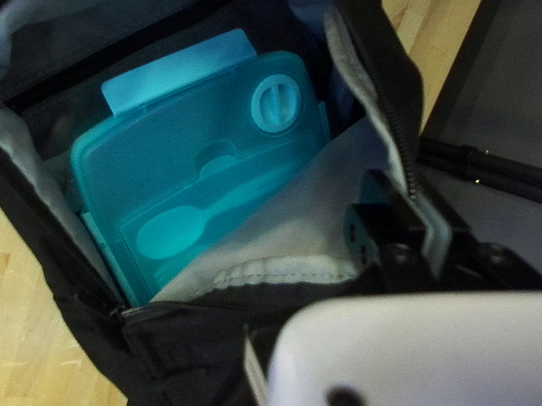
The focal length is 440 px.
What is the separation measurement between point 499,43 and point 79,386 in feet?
2.327

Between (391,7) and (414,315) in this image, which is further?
(391,7)

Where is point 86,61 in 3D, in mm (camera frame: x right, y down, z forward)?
(-136, -105, 309)

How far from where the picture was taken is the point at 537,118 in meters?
0.617

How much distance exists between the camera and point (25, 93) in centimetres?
29.8

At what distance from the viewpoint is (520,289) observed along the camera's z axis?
10.8 centimetres

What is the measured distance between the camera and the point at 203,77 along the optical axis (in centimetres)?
28.6

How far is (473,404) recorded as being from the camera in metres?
0.066

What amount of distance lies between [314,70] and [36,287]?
1.003 feet

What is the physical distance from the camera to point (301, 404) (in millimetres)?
66

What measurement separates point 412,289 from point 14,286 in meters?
0.371

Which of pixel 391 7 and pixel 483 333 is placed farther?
pixel 391 7

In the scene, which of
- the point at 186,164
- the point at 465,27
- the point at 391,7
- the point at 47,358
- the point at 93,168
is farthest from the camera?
the point at 465,27

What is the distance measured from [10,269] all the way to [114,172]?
166 mm

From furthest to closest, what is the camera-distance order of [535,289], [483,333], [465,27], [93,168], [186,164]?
1. [465,27]
2. [186,164]
3. [93,168]
4. [535,289]
5. [483,333]

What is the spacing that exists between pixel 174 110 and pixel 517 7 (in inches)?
23.32

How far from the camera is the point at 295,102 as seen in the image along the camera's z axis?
0.325 metres

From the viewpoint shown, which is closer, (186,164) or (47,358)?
(186,164)

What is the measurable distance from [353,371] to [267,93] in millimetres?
264

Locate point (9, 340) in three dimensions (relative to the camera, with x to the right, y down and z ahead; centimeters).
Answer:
(-23.9, 12.6, 38.1)

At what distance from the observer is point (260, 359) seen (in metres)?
0.093

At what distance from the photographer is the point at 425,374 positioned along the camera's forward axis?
7.0cm

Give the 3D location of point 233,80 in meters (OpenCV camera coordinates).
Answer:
(-0.026, -0.084, 0.297)
